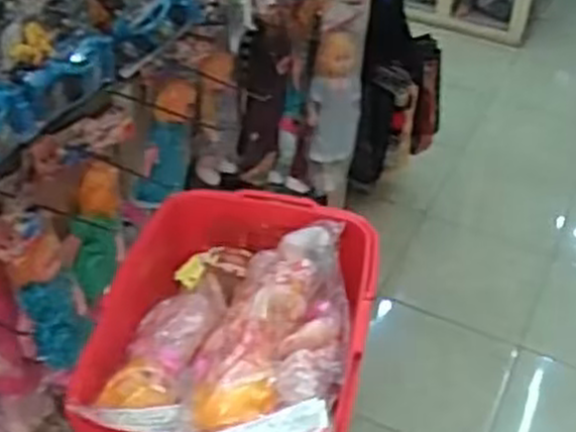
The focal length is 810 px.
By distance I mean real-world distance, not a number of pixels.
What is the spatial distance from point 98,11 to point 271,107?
877mm

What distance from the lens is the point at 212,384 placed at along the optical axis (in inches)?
31.14

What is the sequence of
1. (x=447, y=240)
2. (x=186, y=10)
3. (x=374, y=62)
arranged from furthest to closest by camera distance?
(x=447, y=240) > (x=374, y=62) > (x=186, y=10)

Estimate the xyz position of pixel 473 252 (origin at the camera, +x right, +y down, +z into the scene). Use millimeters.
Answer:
(529, 105, 2278)

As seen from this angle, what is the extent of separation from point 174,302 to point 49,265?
353 mm

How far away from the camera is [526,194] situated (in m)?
2.54

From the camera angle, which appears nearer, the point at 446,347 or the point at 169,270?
the point at 169,270

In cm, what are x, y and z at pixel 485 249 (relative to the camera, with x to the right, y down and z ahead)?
(56.2, 9.6, 227.3)

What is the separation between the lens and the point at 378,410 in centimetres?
174.8

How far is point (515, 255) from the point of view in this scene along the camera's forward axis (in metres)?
2.24

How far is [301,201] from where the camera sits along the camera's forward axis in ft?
3.47

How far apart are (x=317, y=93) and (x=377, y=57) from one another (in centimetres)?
26.6

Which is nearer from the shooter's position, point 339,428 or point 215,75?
point 339,428

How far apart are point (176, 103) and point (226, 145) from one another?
296mm

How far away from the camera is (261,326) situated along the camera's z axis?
83.0cm

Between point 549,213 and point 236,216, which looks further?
point 549,213

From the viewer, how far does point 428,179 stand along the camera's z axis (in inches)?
93.15

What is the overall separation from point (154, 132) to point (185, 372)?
78.9 centimetres

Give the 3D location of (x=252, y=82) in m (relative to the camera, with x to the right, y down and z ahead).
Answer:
(-0.086, -0.327, 1.977)

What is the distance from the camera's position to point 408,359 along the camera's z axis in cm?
183.5

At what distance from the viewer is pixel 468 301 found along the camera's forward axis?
2.21 metres

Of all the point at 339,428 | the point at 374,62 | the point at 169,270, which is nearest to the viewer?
the point at 339,428

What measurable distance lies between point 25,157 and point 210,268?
1.321 feet
